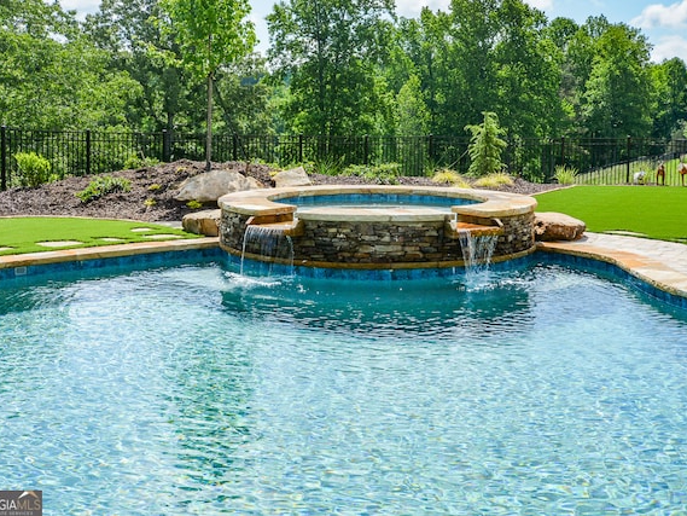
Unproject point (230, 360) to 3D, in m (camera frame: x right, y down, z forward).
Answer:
(-0.98, 0.89, 6.58)

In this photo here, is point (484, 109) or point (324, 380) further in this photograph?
point (484, 109)

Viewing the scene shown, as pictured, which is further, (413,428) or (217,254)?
(217,254)

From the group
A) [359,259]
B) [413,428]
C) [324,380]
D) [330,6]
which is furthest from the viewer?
[330,6]

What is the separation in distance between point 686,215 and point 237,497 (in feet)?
39.7

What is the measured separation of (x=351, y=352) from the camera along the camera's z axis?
677 cm

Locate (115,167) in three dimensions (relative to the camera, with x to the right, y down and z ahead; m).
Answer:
(-7.25, -2.88, 24.12)

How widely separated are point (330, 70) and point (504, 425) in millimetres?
29035

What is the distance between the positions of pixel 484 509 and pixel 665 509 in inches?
37.9

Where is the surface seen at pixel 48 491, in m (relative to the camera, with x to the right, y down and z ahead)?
(-1.61, 1.27, 4.16)

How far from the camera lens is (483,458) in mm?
4612

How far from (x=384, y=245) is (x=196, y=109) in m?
28.3

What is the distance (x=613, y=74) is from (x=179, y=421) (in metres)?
52.3

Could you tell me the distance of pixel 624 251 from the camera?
1038 cm

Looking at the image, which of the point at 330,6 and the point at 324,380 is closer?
the point at 324,380

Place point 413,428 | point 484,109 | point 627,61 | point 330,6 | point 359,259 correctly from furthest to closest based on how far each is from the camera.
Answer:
1. point 627,61
2. point 484,109
3. point 330,6
4. point 359,259
5. point 413,428

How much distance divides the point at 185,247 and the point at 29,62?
18758 millimetres

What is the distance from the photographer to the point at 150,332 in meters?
7.36

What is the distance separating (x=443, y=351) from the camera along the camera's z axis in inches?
268

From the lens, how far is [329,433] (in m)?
4.99

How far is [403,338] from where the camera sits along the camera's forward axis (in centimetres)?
721

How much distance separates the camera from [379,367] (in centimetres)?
633

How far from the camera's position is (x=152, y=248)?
10.8m
